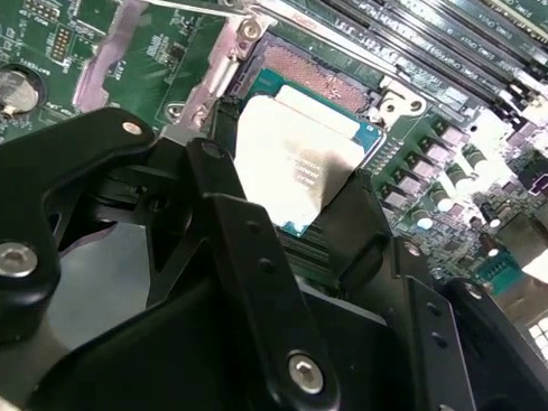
Is the cpu at 296,168 out past 30 centimeters from the camera?

no

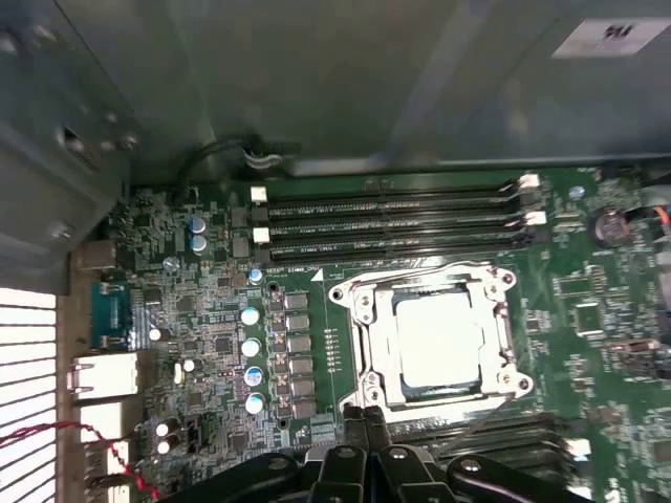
Is the cpu cover at 363,313 out past 30 centimeters from the camera?

no

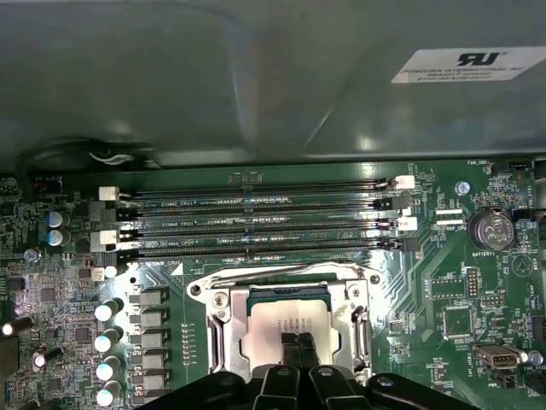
Is point 299,325 out past 7 centimeters from the camera?

yes

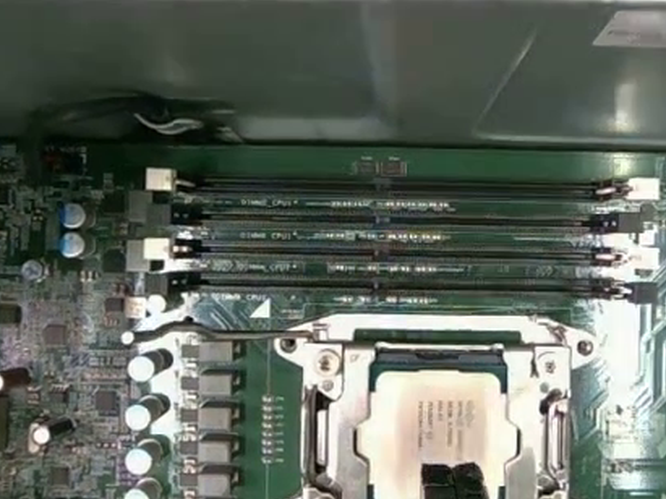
Is point 289,162 out past 8.6 centimeters from the camera?

yes

